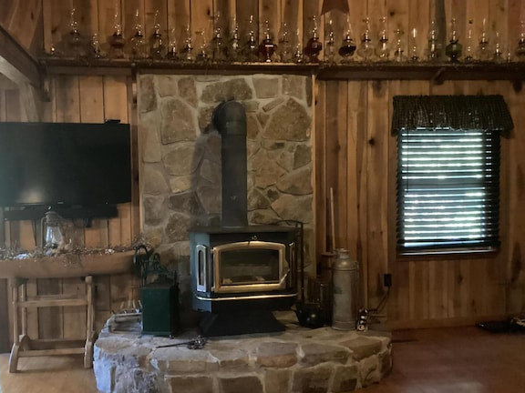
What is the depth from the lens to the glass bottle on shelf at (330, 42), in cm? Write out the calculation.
Edges: (330, 17), (330, 61)
Physical span across the line of sight ~ 36.3 cm
Span in the image = 61 - 17 = 44 px
Focal length ~ 480 px
Depth = focal length * physical span / span in the image = 480 * 36.3 / 44 = 396.0 cm
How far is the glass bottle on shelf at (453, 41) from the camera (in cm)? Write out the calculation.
Edges: (453, 18), (453, 62)
Physical span across the line of sight ~ 36.1 cm
Span in the image = 62 - 18 = 44 px
Depth = focal length * physical span / span in the image = 480 * 36.1 / 44 = 393.8 cm
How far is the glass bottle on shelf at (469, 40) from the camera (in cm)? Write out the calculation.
Edges: (472, 19), (468, 61)
Physical span across the line of sight ~ 35.8 cm
Span in the image = sqrt((472 - 468)**2 + (61 - 19)**2) = 42 px
Depth = focal length * physical span / span in the image = 480 * 35.8 / 42 = 409.1 cm
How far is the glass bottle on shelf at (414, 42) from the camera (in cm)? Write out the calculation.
Edges: (414, 27), (414, 61)
Physical span across the line of sight ~ 28.3 cm
Span in the image = 61 - 27 = 34 px
Depth = focal length * physical span / span in the image = 480 * 28.3 / 34 = 399.5 cm
